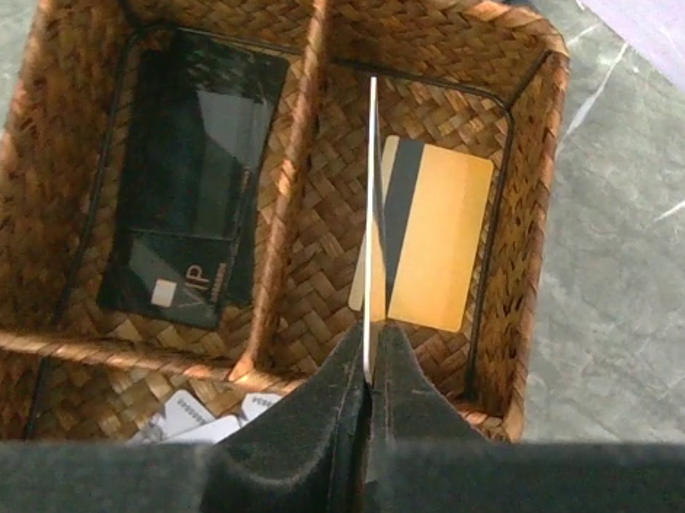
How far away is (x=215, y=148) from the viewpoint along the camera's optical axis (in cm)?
30.0

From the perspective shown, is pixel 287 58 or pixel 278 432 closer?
pixel 278 432

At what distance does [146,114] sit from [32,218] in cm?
7.9

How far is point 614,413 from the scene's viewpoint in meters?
0.295

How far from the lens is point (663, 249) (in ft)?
1.004

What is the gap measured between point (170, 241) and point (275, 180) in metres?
0.055

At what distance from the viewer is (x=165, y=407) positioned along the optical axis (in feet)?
0.931

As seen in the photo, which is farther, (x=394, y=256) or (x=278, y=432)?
(x=394, y=256)

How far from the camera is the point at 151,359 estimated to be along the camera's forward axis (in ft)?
0.704

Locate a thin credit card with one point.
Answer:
(374, 211)

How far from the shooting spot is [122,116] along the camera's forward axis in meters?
0.299

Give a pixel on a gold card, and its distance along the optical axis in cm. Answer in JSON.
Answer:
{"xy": [435, 237], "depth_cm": 29.8}

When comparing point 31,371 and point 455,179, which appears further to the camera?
point 455,179

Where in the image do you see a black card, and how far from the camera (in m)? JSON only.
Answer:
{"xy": [195, 186], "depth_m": 0.297}

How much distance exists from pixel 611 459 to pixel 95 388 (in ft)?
0.936

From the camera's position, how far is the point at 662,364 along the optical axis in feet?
0.981

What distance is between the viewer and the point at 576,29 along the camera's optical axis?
31.8 centimetres

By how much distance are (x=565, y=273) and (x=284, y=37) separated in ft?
0.577

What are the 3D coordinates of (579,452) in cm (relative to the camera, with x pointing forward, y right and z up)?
(3.2, 1.2, -1.0)

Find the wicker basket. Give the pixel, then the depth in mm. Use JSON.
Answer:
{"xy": [538, 201], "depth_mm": 229}

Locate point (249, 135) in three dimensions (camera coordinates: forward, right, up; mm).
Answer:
(300, -43, 56)
